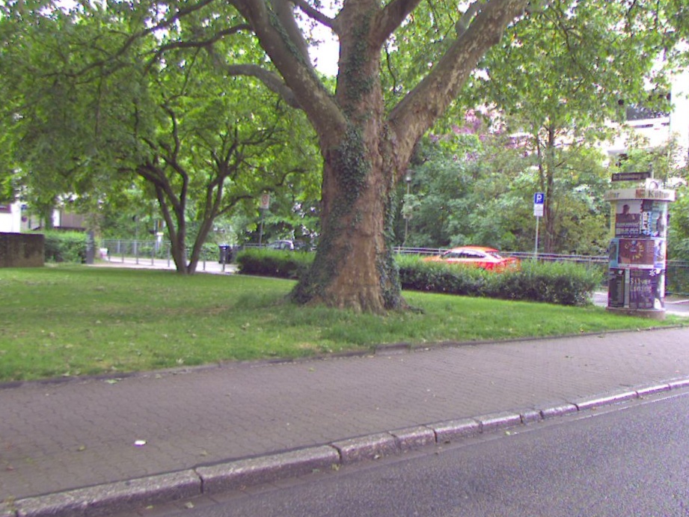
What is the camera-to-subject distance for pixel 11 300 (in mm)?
13603

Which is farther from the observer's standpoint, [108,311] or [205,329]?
[108,311]

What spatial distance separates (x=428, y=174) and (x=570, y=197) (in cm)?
709

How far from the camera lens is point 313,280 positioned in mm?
12271

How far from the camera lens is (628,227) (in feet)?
53.8

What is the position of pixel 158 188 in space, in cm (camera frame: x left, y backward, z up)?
(662, -2639, 241)

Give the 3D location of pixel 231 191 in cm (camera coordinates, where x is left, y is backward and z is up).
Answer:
(465, -3039, 264)

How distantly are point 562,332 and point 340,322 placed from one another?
4.16 m

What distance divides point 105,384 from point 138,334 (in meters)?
2.25

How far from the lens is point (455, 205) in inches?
1359

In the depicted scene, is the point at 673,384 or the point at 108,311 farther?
the point at 108,311

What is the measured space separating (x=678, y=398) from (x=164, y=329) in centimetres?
640

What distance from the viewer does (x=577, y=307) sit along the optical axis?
17.1 metres

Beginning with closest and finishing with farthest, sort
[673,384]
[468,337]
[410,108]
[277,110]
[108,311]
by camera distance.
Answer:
[673,384]
[468,337]
[108,311]
[410,108]
[277,110]

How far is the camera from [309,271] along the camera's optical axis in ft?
40.7

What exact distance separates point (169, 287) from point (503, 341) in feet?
30.6

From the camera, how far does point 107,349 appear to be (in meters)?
8.35

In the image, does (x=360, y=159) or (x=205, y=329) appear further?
(x=360, y=159)

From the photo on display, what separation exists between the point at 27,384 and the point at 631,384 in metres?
6.61

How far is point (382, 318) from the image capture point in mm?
11613

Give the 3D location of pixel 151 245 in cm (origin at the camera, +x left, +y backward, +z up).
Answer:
(1302, -4985, 88)

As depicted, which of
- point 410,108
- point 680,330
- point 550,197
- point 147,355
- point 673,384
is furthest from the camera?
point 550,197

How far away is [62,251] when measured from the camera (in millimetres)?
33910
